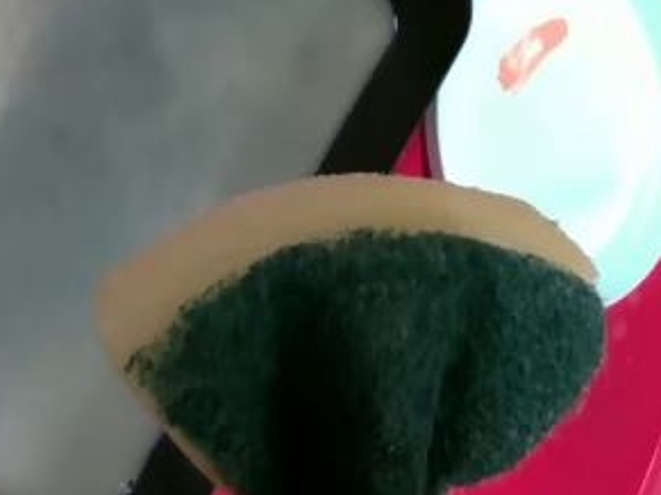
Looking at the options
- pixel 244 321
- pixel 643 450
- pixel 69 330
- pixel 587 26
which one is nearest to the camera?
pixel 244 321

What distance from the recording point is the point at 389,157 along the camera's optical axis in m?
0.28

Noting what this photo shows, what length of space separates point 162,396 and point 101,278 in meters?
0.19

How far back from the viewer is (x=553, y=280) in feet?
0.27

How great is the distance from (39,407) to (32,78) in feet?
0.35

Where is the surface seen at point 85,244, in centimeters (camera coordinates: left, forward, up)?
(8.1, 25.1, 0.1)

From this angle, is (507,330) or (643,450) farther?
(643,450)

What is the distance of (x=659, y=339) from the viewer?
0.42 meters

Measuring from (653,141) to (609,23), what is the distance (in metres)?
0.07

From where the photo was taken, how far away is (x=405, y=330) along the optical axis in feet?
0.24

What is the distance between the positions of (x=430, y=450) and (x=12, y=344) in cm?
19.7

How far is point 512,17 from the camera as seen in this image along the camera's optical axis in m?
0.34

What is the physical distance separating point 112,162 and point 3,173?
0.111 ft

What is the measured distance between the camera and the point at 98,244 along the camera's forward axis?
0.25 m

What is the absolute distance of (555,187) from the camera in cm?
36.5

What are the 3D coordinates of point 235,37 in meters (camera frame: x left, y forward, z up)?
(0.034, 0.272, 0.077)

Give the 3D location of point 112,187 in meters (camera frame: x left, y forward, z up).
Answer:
(0.073, 0.255, 0.020)

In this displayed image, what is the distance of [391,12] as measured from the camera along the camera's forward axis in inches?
12.02

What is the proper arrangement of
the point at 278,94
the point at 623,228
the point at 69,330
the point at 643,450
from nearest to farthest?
the point at 69,330 < the point at 278,94 < the point at 623,228 < the point at 643,450

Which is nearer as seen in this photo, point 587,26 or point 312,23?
point 312,23

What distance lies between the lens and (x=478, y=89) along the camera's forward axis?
13.04 inches
